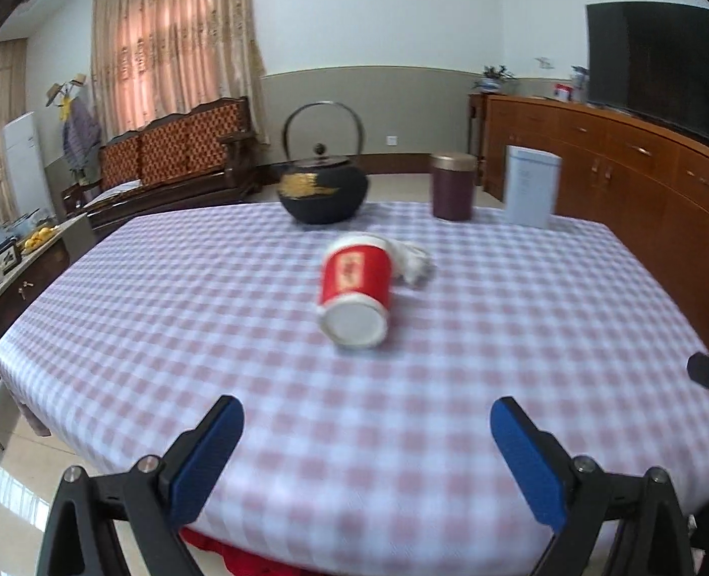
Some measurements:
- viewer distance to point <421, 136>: 238 cm.
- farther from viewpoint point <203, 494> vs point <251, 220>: Point <251, 220>.
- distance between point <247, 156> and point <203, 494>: 250 cm.
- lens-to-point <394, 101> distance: 220 cm.
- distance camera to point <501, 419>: 10 cm.
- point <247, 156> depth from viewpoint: 217 cm.
